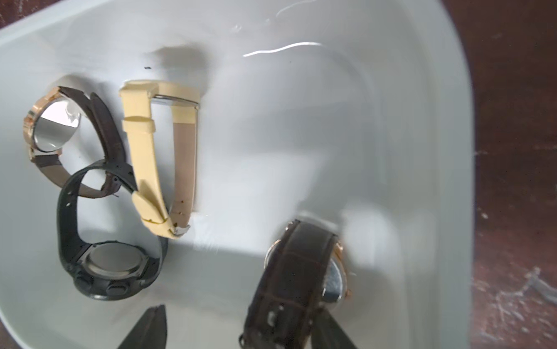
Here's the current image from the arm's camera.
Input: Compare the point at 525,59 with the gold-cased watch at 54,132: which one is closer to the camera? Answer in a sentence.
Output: In the comparison between the point at 525,59 and the gold-cased watch at 54,132, the closer to the camera is the point at 525,59.
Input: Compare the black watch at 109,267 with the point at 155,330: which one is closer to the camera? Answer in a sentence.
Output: In the comparison between the black watch at 109,267 and the point at 155,330, the closer to the camera is the point at 155,330.
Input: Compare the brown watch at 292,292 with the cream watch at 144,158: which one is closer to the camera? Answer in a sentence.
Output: In the comparison between the brown watch at 292,292 and the cream watch at 144,158, the closer to the camera is the brown watch.
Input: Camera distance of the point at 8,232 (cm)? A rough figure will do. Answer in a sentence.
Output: Measured from the camera, the point at 8,232 is 16 centimetres away.
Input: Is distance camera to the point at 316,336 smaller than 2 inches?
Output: no
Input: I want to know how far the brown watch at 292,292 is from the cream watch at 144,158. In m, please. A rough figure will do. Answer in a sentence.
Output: Going straight from the brown watch at 292,292 to the cream watch at 144,158 covers 0.08 metres.
